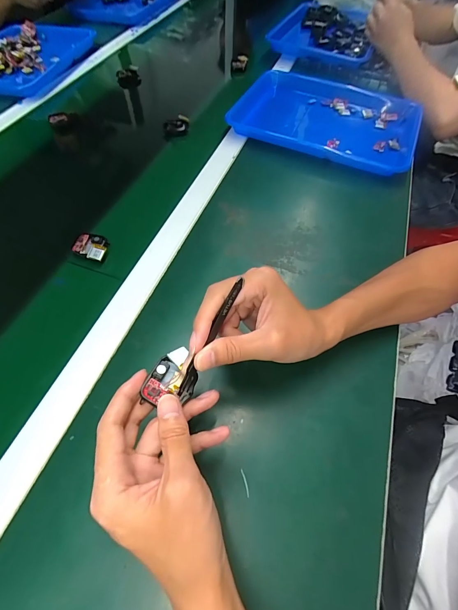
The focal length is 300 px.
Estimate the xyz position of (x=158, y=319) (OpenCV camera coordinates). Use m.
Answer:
(-0.085, 0.018, 0.365)

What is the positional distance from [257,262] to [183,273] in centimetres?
10.1

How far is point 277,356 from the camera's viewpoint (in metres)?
0.24

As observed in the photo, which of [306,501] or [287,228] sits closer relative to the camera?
[306,501]

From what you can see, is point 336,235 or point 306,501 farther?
point 336,235

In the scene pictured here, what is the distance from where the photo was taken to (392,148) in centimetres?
54.4

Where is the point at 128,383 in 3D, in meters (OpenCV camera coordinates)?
(-0.079, 0.062, 0.236)

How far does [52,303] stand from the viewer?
37.5cm

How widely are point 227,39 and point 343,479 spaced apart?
5.310 ft

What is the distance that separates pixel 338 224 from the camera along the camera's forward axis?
0.47 meters

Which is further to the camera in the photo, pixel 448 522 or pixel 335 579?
pixel 448 522

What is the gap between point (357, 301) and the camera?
0.30 metres

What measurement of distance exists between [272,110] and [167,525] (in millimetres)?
734

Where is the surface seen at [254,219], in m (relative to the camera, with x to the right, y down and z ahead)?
(0.038, -0.129, 0.452)

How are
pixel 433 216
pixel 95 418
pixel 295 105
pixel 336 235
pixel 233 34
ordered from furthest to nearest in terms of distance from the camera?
pixel 233 34 > pixel 433 216 > pixel 295 105 > pixel 336 235 > pixel 95 418

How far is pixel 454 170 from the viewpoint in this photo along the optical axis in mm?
752

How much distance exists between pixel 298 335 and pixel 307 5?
1.08 meters

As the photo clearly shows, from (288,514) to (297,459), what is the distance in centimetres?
4.4

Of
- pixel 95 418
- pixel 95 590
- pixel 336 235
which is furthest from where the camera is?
pixel 336 235

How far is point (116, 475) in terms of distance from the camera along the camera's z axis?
0.641 ft

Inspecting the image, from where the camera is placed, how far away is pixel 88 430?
11.47 inches

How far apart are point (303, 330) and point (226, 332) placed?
0.216 ft

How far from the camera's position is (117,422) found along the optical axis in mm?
215
